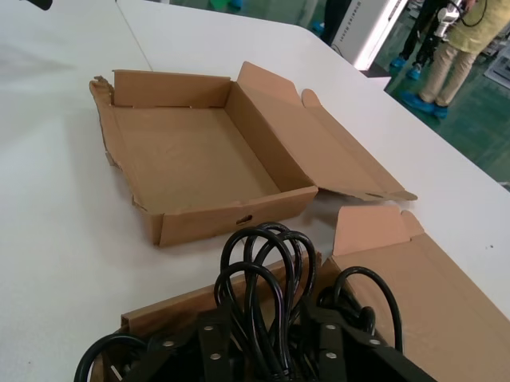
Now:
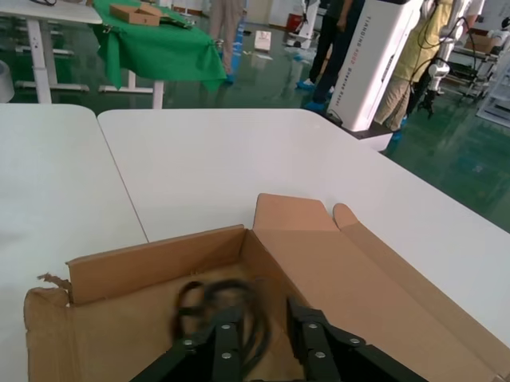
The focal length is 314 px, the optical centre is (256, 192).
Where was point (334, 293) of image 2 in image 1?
[287, 126]
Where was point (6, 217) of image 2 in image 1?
[60, 53]
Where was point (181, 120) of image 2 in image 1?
[189, 16]
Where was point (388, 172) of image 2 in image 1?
[361, 85]
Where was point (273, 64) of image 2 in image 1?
out of view
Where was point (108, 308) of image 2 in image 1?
[135, 111]
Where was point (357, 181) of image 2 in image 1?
[331, 85]
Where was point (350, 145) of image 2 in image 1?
[335, 61]
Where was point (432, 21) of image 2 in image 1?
out of view
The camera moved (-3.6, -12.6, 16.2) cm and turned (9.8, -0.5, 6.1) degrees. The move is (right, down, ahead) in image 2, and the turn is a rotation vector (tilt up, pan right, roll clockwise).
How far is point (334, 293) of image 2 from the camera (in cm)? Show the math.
In image 1: (287, 126)
Lens distortion: small
Corrected for the turn = (287, 126) rotated by (-9.8, 0.5, -6.1) degrees = (285, 178)
Parallax in y = 178 - 293 = -115 px
Pixels from centre = 178 - 192 = -14 px
Depth = (focal length · move down - pixels from centre · move ahead) / parallax = (314 · (-12.6) - (-14) · 16.2) / (-115) = (-3956.4 - (-226.8)) / (-115) = -3729.6 / (-115) = 32.4 cm
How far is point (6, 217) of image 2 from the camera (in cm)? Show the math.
In image 1: (60, 53)
Lens distortion: small
Corrected for the turn = (60, 53) rotated by (-9.8, 0.5, -6.1) degrees = (64, 133)
Parallax in y = 133 - 217 = -84 px
Pixels from centre = 133 - 192 = -59 px
Depth = (focal length · move down - pixels from centre · move ahead) / parallax = (314 · (-12.6) - (-59) · 16.2) / (-84) = (-3956.4 - (-955.8)) / (-84) = -3000.6 / (-84) = 35.7 cm
